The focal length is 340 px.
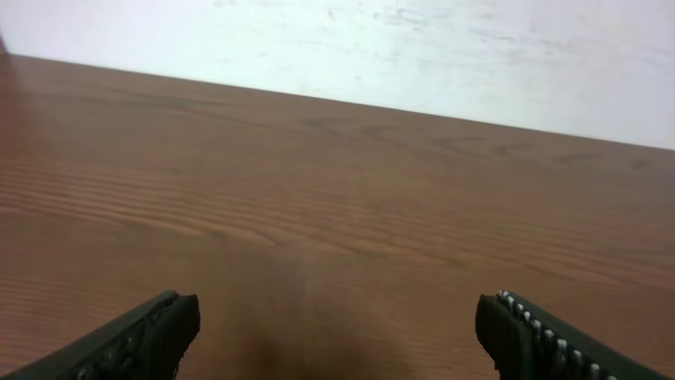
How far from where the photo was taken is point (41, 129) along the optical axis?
401 mm

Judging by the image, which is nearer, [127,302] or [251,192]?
[127,302]

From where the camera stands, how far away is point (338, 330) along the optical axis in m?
0.250

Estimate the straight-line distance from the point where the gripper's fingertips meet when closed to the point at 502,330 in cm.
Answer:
4.2

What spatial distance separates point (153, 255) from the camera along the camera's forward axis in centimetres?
27.9

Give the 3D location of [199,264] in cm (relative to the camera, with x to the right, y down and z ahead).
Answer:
(-11.4, 6.0, 27.9)

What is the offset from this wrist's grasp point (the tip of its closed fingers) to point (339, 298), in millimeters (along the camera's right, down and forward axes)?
(0, 52, 177)

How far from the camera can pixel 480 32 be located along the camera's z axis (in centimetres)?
52.2

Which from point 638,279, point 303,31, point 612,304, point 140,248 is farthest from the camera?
point 303,31

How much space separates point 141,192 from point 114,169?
0.054 meters

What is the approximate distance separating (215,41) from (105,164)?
0.907 feet

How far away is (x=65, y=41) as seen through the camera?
1.792 feet

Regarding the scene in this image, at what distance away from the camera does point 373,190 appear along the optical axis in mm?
397

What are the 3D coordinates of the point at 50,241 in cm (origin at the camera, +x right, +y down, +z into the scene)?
(-23.6, 4.1, 27.6)

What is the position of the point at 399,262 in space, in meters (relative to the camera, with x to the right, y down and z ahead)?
(0.054, 0.065, 0.312)

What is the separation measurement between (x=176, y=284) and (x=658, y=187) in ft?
2.136

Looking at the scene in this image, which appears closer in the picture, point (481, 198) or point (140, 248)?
point (140, 248)

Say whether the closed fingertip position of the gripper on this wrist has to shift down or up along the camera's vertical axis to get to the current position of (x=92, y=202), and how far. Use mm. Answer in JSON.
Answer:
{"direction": "up", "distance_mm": 23}

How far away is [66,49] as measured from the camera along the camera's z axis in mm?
552

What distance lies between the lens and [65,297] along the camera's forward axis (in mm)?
240

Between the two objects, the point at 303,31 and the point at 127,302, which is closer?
the point at 127,302

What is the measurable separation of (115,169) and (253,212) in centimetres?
16.1

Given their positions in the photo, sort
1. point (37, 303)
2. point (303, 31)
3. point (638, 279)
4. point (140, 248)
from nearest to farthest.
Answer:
point (37, 303)
point (140, 248)
point (638, 279)
point (303, 31)

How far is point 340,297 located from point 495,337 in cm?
19.8

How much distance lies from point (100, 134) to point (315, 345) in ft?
1.202

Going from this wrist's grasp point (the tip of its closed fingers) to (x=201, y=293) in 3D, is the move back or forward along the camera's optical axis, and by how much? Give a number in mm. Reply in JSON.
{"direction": "forward", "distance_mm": 163}

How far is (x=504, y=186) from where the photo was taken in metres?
0.445
